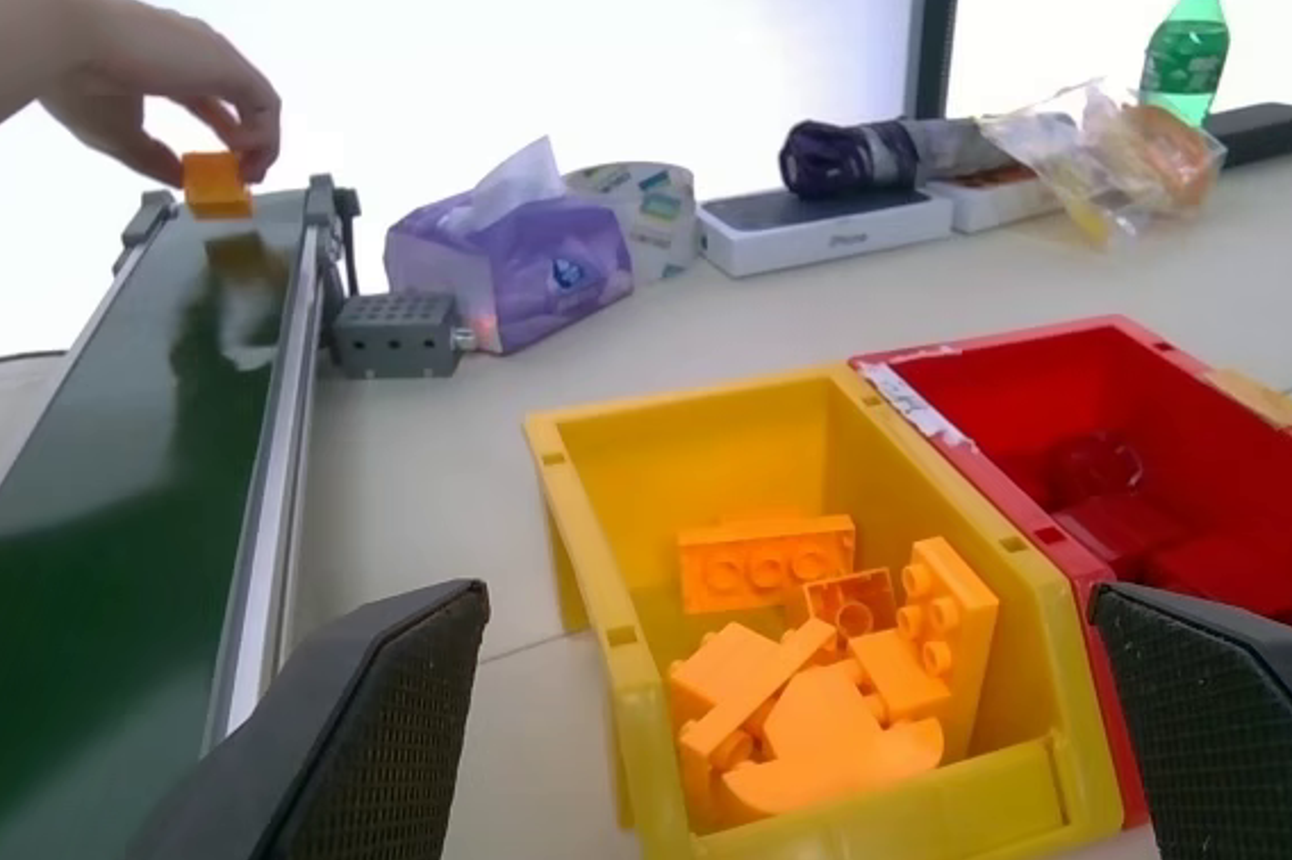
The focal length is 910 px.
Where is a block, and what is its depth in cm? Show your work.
Location: (740, 565)
Opposite edges: (680, 571), (854, 555)
Size in pixels = √((854 − 680)² + (571 − 555)²) = 175 px
Physical size ≈ 6.3 cm
Distance from the camera = focal length × physical size / size in pixels = 910 × 6.3 / 175 = 32.8 cm
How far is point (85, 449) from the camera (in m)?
0.31
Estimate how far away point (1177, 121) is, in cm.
68.5
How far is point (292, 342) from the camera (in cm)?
38.2
